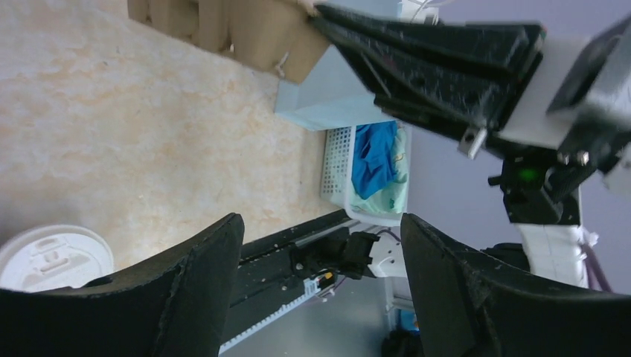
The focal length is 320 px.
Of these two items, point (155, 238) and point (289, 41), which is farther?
point (155, 238)

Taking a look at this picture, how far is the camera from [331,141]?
2.336 ft

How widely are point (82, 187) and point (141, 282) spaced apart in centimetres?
40.7

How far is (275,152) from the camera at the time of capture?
2.071ft

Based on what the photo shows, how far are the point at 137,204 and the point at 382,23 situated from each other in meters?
0.40

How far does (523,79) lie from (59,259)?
38.1 cm

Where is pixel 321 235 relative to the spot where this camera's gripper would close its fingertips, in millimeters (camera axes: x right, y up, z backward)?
(1, -107, -566)

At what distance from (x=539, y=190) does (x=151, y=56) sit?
1.633 ft

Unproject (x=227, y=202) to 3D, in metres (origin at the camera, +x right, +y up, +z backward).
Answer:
(-0.159, -0.041, -0.546)

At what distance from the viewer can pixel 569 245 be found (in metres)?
0.33

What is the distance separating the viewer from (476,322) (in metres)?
0.07

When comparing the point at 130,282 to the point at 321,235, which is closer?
the point at 130,282

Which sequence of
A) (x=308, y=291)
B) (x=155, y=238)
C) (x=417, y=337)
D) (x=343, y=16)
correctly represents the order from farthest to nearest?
(x=417, y=337)
(x=308, y=291)
(x=155, y=238)
(x=343, y=16)

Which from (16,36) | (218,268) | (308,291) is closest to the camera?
(218,268)

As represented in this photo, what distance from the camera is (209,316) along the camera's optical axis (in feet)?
0.34

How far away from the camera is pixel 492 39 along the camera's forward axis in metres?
0.17

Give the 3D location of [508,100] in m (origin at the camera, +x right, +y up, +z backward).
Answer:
(0.107, 0.045, -0.182)

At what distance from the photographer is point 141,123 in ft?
1.45

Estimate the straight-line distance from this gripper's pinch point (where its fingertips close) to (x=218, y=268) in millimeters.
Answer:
53

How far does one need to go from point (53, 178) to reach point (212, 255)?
1.244 feet

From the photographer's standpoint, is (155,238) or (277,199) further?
(277,199)

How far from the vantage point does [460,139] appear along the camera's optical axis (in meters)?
0.21

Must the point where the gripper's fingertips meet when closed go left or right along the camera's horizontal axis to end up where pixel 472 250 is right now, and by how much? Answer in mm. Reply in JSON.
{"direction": "right", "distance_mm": 46}

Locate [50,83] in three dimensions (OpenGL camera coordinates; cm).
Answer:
(-31.3, 11.0, -36.7)

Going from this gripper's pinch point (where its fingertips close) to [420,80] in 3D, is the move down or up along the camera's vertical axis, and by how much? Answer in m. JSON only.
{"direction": "up", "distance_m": 0.079}

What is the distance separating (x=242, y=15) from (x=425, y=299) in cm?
18.9

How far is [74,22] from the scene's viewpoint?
386 mm
